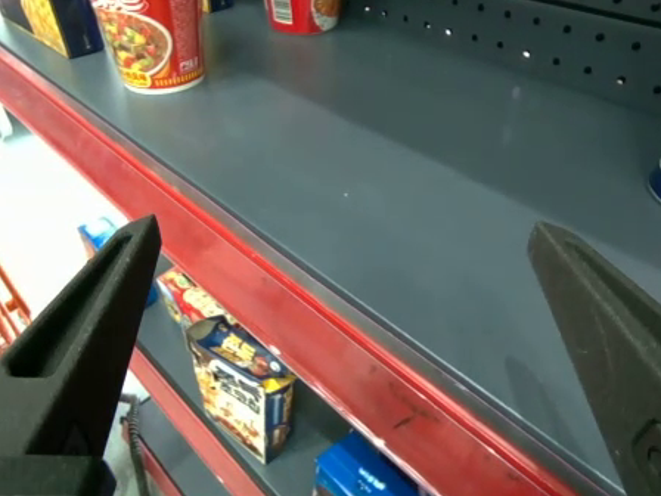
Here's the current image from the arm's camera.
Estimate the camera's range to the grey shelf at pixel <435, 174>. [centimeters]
Close to 31.3 cm.

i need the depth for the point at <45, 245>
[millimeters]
Depth: 1458 mm.

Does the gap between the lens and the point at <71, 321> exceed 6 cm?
Yep

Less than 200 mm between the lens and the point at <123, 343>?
Yep

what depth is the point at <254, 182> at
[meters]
It's roughly 0.304 m from the lens.

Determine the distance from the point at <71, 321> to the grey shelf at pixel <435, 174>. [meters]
Close to 0.259 m.

